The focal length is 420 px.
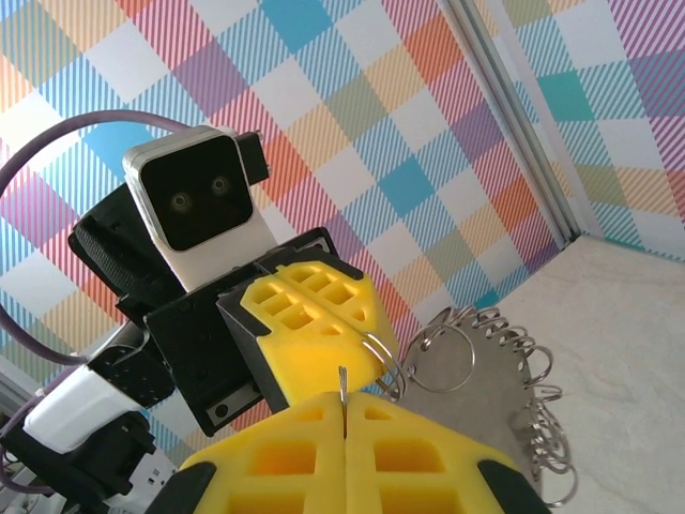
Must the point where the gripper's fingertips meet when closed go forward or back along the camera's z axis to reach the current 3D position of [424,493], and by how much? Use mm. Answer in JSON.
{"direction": "back", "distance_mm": 34}

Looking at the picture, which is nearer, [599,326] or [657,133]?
[657,133]

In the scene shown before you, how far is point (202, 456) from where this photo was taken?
0.217 ft

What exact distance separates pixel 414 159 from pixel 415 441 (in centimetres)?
76.3

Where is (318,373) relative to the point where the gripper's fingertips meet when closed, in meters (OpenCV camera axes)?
(-0.008, 0.003, 0.046)

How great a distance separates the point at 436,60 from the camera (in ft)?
2.463

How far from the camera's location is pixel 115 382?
0.306 m

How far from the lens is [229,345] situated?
0.191m

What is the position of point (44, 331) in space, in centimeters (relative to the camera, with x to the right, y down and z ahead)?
(-50.1, 12.5, 71.2)

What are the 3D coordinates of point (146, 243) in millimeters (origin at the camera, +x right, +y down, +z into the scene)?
(-109, -8, 239)

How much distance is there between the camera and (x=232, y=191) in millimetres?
183

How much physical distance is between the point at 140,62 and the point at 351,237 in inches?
17.70

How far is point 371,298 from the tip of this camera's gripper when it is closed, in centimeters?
6.4

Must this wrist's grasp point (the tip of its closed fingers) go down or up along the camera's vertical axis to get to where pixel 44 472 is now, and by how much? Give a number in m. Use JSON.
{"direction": "down", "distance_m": 0.176}

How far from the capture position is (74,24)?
0.609 meters

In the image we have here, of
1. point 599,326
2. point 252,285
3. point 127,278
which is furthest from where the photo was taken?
point 599,326

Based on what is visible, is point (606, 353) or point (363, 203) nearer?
point (606, 353)

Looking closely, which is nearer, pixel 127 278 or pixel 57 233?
pixel 127 278

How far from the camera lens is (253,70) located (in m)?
0.683

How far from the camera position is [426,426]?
0.244 ft

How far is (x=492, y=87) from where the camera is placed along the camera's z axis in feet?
2.538

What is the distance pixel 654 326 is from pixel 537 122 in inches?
15.74

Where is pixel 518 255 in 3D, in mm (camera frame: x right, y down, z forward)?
(393, -7, 910)

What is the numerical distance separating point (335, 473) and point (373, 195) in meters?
0.746

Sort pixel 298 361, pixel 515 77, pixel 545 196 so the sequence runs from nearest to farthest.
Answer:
pixel 298 361 → pixel 515 77 → pixel 545 196

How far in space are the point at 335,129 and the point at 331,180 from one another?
0.295ft

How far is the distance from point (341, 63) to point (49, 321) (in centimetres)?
66.4
